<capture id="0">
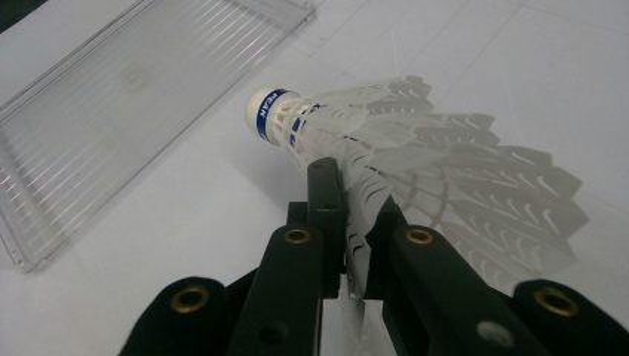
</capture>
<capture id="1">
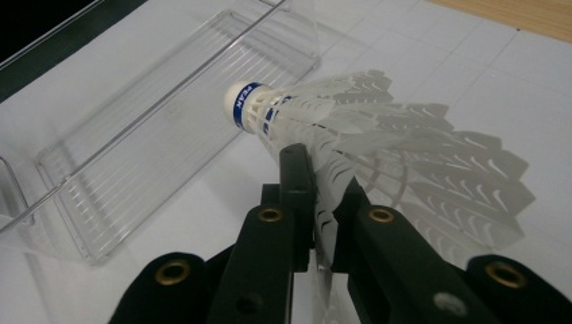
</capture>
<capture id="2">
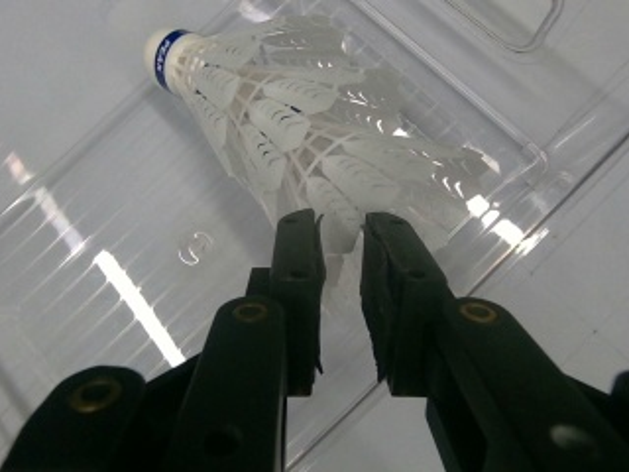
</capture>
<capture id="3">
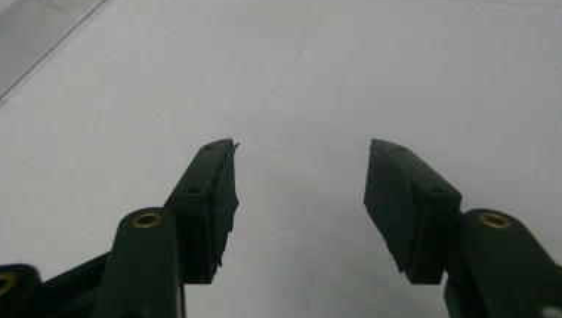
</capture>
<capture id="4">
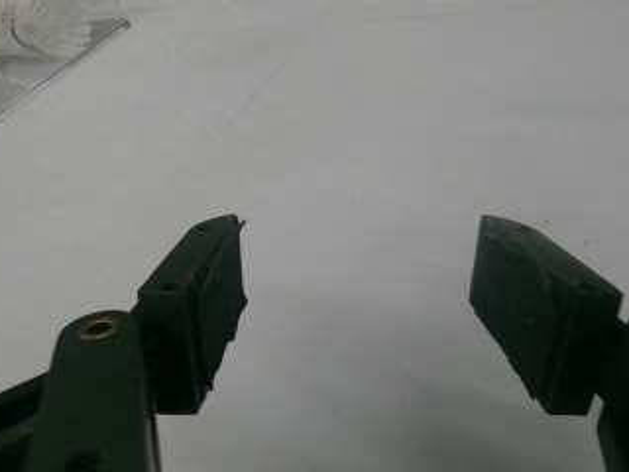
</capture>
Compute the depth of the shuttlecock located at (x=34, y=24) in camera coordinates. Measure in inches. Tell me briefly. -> That's 16.3 in.
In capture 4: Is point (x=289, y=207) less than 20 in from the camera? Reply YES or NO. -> YES
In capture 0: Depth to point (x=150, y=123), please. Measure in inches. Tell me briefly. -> Its depth is about 8.6 in.
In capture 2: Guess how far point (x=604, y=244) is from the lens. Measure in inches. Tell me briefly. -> 6.5 in, roughly.
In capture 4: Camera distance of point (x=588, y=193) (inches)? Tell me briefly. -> Looks like 6.0 in.
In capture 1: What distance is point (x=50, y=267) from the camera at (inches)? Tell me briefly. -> The camera is 8.7 in from point (x=50, y=267).
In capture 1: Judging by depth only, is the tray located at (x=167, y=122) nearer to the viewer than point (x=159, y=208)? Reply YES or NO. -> NO
